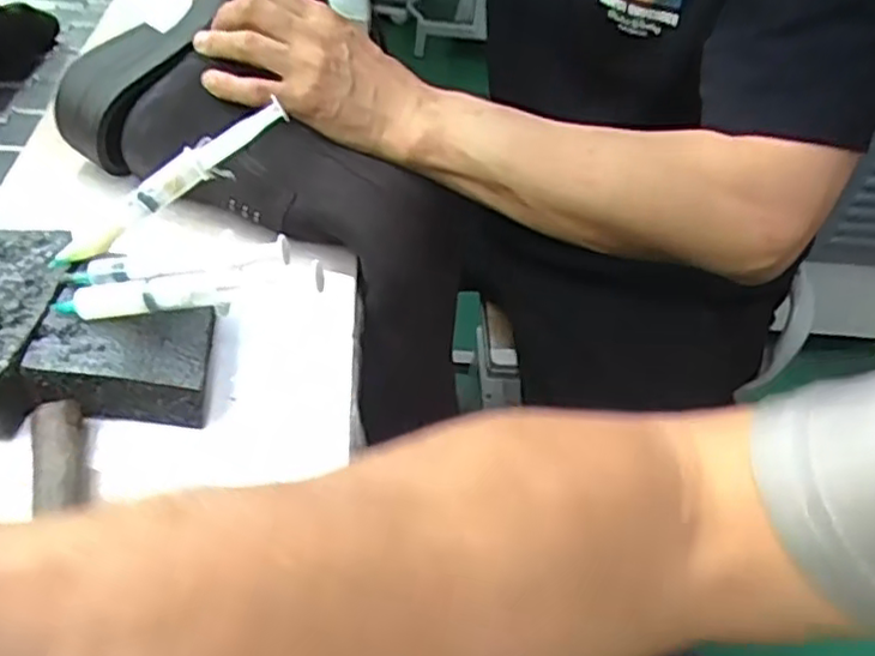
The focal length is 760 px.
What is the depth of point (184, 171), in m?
0.412
